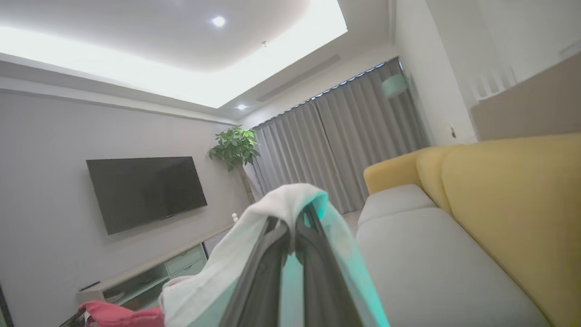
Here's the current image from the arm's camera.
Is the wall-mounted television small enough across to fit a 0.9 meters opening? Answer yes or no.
Yes
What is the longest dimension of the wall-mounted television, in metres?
1.15
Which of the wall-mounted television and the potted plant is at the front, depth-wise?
wall-mounted television
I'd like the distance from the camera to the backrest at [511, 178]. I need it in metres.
0.57
